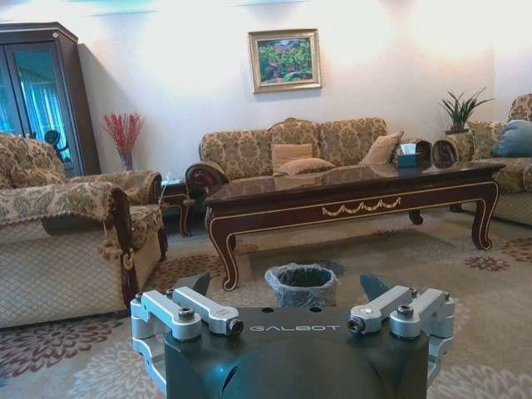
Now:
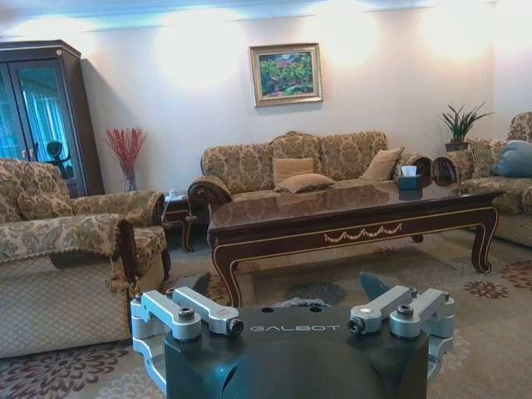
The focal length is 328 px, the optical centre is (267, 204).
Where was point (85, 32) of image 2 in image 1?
[82, 16]
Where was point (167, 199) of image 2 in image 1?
[164, 183]
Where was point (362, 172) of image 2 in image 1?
[361, 158]
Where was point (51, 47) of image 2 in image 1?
[47, 30]
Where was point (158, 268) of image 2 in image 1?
[154, 246]
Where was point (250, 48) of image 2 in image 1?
[249, 34]
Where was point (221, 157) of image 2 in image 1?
[219, 143]
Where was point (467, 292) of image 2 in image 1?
[467, 266]
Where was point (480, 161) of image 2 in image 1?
[481, 143]
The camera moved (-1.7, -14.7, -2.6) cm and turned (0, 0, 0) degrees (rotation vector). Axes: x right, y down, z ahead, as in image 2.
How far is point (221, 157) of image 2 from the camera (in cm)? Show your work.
Same point in image 1: (219, 143)
Lens distortion: small
Without the rotation = (219, 143) rotated by (0, 0, 0) degrees = (219, 143)
Parallax in y = 143 - 157 = -14 px
Pixels from centre = 143 - 204 = -61 px
Depth = (focal length * move down - pixels from centre * move ahead) / parallax = (328 * (-14.7) - (-61) * (-2.6)) / (-14) = (-4821.6 - 158.6) / (-14) = -4980.2 / (-14) = 355.7 cm
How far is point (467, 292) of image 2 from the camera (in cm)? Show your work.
Same point in image 1: (467, 266)
Lens distortion: small
Without the rotation = (467, 266) rotated by (0, 0, 0) degrees = (467, 266)
Parallax in y = 266 - 292 = -26 px
Pixels from centre = 266 - 204 = 62 px
Depth = (focal length * move down - pixels from centre * move ahead) / parallax = (328 * (-14.7) - 62 * (-2.6)) / (-26) = (-4821.6 - (-161.2)) / (-26) = -4660.4 / (-26) = 179.2 cm
